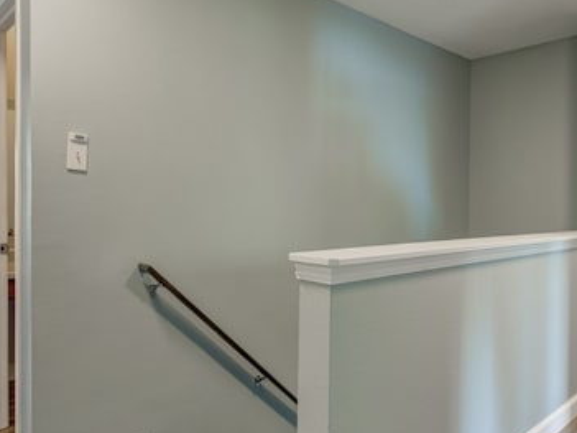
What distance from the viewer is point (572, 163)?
3714 mm

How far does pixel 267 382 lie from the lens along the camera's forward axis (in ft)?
8.86

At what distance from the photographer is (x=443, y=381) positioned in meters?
1.73

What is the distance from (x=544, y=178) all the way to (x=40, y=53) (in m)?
3.58

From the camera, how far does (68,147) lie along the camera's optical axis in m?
1.91

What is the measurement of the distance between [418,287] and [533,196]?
111 inches

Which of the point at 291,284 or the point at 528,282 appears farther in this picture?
the point at 291,284

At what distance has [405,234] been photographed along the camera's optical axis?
3687 mm

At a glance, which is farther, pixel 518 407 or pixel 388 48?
pixel 388 48

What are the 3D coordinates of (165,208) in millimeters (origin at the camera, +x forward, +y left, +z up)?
(2217, 562, 38)

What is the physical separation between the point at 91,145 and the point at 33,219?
371 mm

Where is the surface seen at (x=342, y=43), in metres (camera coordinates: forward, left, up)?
(3.14, -0.34, 1.11)

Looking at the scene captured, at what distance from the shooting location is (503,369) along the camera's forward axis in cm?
205

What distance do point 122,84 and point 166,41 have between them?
321 millimetres

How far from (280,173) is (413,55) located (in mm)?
1689

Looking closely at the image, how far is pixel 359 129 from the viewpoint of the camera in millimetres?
3279

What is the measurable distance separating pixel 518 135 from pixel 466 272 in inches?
105

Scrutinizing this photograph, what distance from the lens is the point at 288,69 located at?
110 inches

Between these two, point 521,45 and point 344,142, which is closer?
point 344,142

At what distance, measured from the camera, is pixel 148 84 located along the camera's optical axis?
7.07 ft

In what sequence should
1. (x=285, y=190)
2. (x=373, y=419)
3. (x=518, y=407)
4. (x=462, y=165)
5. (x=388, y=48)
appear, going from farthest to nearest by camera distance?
(x=462, y=165)
(x=388, y=48)
(x=285, y=190)
(x=518, y=407)
(x=373, y=419)

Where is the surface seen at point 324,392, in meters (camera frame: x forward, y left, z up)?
(1.35, -0.10, -0.48)

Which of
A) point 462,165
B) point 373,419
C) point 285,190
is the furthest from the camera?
point 462,165
